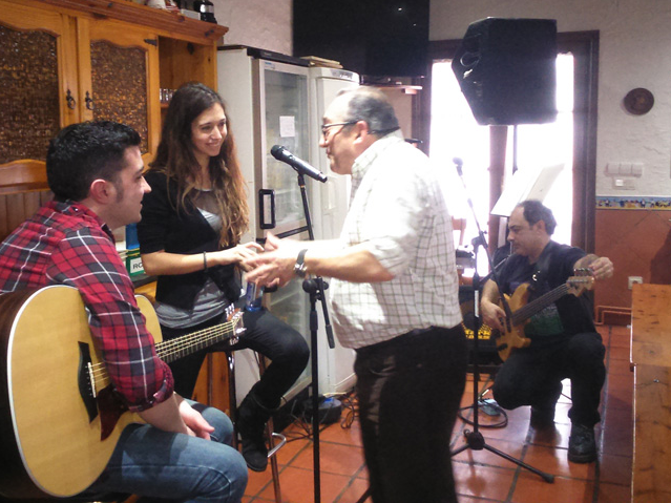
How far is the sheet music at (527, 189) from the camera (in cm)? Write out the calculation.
Opposite edges: (491, 215), (564, 163)
Physical size across the view ≈ 46.1 cm
Size in pixels = √((564 - 491)² + (215 - 163)²) = 90 px
Focal length ≈ 700 px
Distance = focal length × physical size / size in pixels = 700 × 46.1 / 90 = 358.6 cm
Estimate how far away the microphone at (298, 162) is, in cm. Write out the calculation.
Opposite edges: (271, 147), (324, 183)
Physical size across the view ≈ 21.2 cm
Size in pixels = √((324 - 271)² + (183 - 147)²) = 64 px
Distance = focal length × physical size / size in pixels = 700 × 21.2 / 64 = 231.9 cm
